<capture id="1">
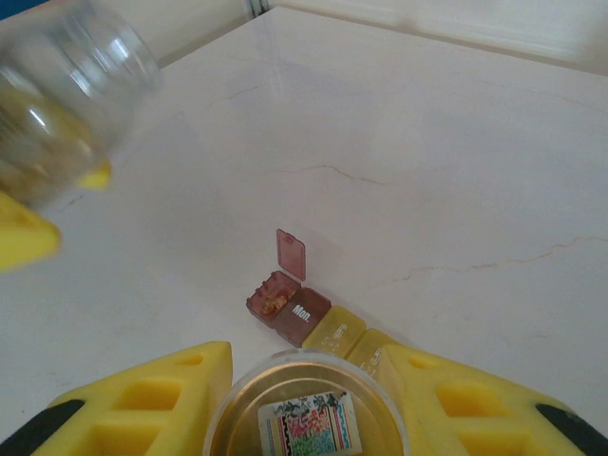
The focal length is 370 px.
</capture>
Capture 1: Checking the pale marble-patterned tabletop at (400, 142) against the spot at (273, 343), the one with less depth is the spot at (273, 343).
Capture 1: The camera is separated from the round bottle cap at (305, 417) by 2.8 inches.
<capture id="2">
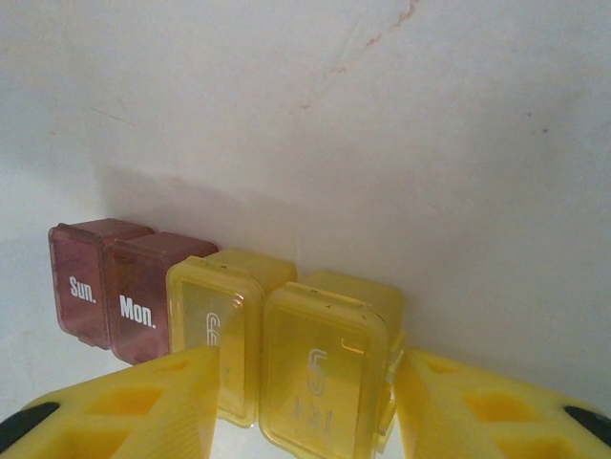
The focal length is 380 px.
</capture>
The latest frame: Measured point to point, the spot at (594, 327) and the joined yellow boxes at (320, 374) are 2.2 inches apart.
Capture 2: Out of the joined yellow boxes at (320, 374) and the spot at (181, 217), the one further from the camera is the spot at (181, 217).
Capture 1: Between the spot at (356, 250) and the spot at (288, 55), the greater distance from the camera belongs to the spot at (288, 55).
